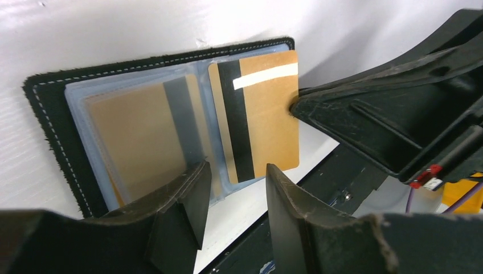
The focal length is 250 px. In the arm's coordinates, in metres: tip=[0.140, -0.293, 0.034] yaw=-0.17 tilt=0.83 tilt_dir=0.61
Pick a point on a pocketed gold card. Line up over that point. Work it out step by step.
Pocketed gold card: pixel (254, 81)
Going straight down, the gripper lands at: (225, 160)
Gap right in the picture ≈ 0.016 m
Gap up in the picture ≈ 0.049 m
Picture right, in the arm's axes = (cos(yaw), sin(yaw)) = (cos(-0.17), sin(-0.17)) = (0.986, -0.169)
Picture up, in the arm's axes = (-sin(yaw), cos(yaw)) = (0.169, 0.986)
Move = gap right × picture right + gap up × picture up = 0.016 × (0.986, -0.169) + 0.049 × (0.169, 0.986) = (0.024, 0.046) m
Goal = tip + move = (0.140, -0.293) + (0.024, 0.046) = (0.164, -0.247) m
Length of the move = √(0.024² + 0.046²) = 0.052 m
Lined up to begin with (within 0.02 m)? 0.052 ≥ 0.02, so no
